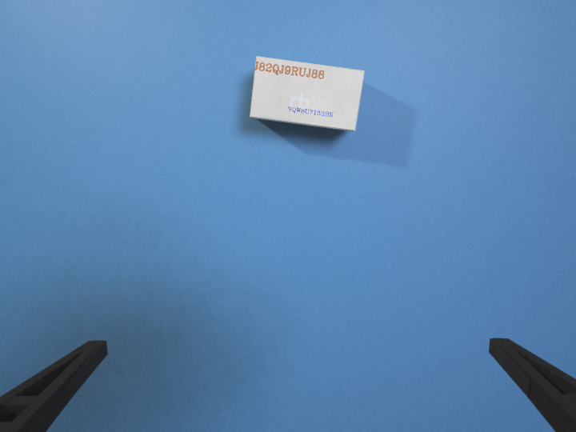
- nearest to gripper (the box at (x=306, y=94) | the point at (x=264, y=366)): The box at (x=306, y=94).
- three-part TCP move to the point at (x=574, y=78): Right 23 cm / up 10 cm / forward 26 cm.
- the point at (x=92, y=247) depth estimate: 38 cm.
